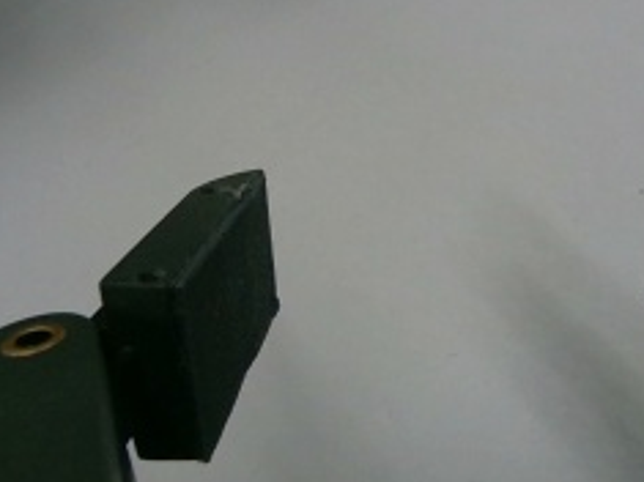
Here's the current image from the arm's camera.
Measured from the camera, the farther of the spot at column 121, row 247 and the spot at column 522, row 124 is the spot at column 121, row 247.
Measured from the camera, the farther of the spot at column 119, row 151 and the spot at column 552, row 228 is the spot at column 119, row 151.
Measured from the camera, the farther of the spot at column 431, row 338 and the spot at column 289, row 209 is the spot at column 289, row 209.
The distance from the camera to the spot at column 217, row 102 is twenty-four centimetres.
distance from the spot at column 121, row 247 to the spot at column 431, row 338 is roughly twelve centimetres
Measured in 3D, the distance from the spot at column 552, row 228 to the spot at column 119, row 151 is eighteen centimetres.
